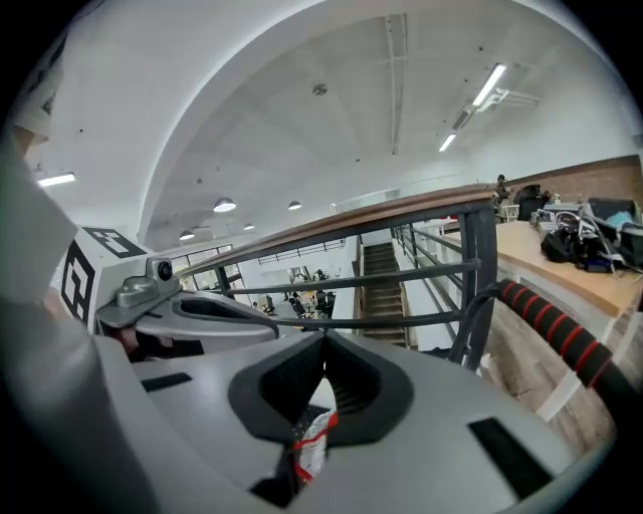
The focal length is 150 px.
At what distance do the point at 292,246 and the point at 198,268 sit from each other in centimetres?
91.7

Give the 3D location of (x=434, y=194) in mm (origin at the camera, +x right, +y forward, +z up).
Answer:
(326, 360, 185)

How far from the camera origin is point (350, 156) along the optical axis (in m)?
5.134

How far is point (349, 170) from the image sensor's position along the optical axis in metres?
5.842

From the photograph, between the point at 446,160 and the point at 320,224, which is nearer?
the point at 320,224

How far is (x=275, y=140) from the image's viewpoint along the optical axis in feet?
11.063

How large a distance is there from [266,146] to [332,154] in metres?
2.351

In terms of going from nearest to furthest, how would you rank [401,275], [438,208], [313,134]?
[438,208] < [401,275] < [313,134]

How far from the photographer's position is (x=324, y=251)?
8144 mm

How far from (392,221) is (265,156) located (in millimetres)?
4989

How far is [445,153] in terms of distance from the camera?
4.152 m

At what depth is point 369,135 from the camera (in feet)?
12.629

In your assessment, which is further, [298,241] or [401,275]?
[298,241]

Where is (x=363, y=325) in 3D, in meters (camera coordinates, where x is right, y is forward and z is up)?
(0.162, 0.552, -0.266)

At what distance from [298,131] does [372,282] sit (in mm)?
4442

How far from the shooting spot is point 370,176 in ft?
18.992

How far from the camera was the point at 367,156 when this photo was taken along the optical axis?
17.479 feet

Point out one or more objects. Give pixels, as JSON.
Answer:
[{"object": "similar scrap", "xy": [309, 442]}]
